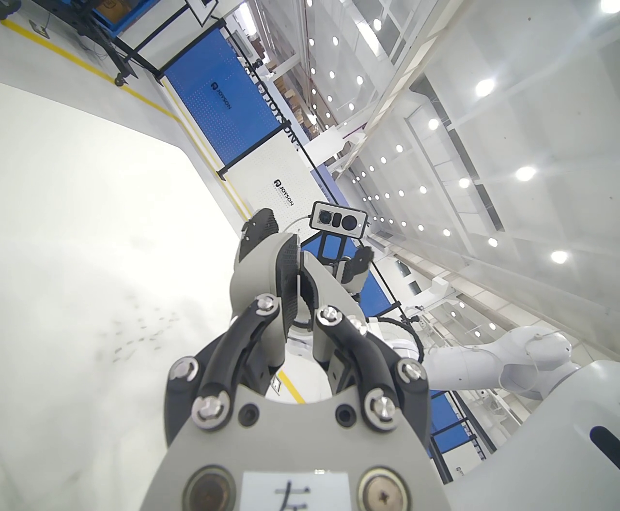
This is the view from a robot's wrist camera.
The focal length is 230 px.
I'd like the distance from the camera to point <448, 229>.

651.7 cm

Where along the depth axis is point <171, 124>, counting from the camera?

252.4 cm

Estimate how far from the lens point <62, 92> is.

123.7 cm

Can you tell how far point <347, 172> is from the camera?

761.1 cm

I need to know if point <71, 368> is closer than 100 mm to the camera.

no

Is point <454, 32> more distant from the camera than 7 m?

no

